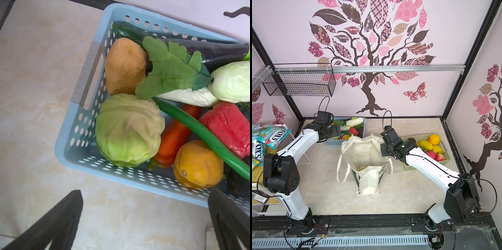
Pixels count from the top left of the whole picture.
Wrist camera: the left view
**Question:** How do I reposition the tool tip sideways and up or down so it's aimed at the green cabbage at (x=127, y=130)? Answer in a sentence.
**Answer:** Centering the claw on the green cabbage at (x=127, y=130) means moving it 1.7 centimetres left and 0.7 centimetres up.

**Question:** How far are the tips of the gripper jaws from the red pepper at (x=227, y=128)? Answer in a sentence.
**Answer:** Right now, the red pepper at (x=227, y=128) is 14.9 centimetres from the gripper tips.

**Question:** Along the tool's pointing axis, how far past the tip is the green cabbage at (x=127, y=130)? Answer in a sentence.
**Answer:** Along the gripper's pointing direction, the green cabbage at (x=127, y=130) lies ahead of the fingertips by 7.3 centimetres.

